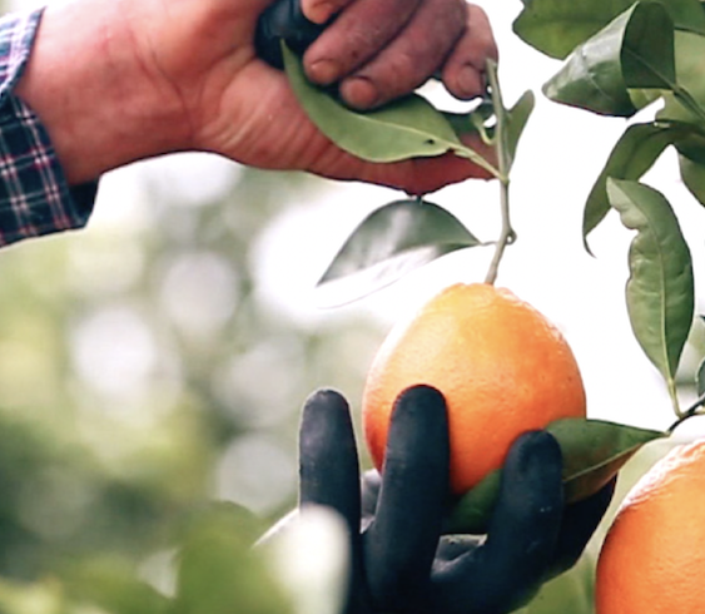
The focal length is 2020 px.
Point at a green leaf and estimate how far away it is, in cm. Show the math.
Location: (377, 124)
Opposite edges: (289, 82), (495, 169)
Span in pixels = sqrt((495 - 289)^2 + (169 - 82)^2) = 224 px
Actual span ≈ 8.4 cm
Distance = focal length * actual span / span in pixels = 2020 * 8.4 / 224 = 75.8 cm
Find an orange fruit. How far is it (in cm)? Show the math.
Location: (475, 374)
Opposite edges: (365, 389), (575, 364)
Span in pixels = sqrt((575 - 365)^2 + (389 - 364)^2) = 211 px
Actual span ≈ 6.9 cm
Distance = focal length * actual span / span in pixels = 2020 * 6.9 / 211 = 66.1 cm
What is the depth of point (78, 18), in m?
0.93
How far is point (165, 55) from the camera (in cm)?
86.9
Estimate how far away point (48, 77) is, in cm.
91.9
